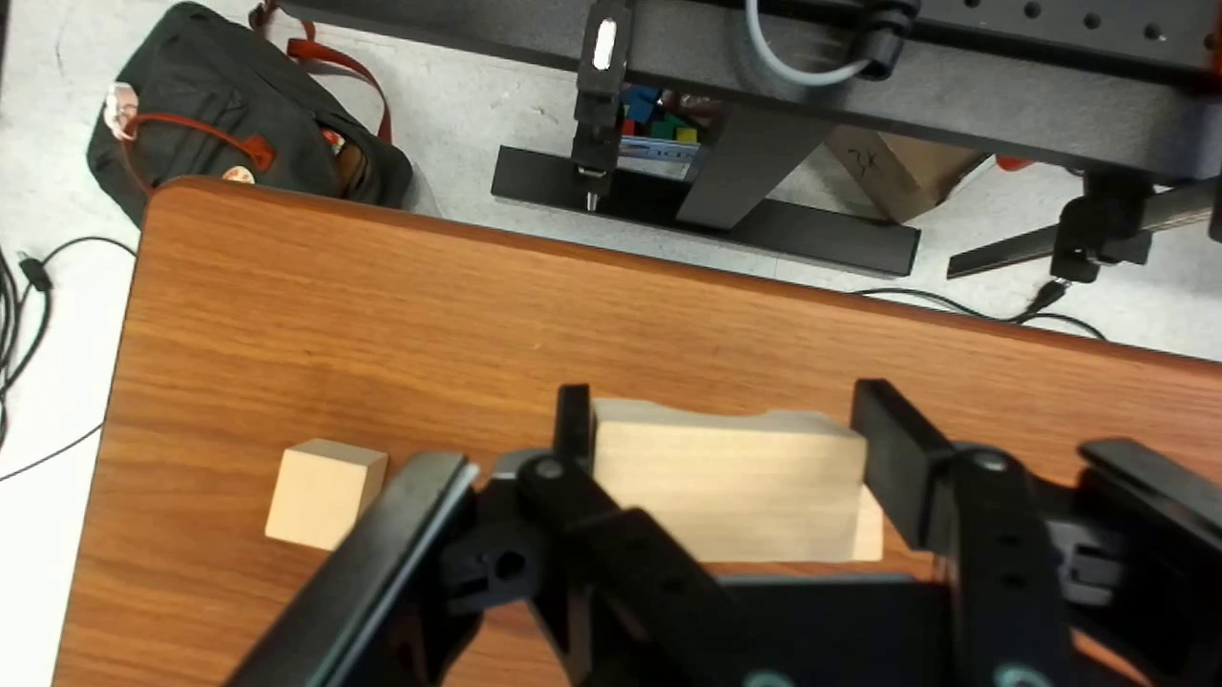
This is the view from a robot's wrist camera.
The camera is 26.6 cm above the work surface.
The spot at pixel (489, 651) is 0.0 cm above the work surface.
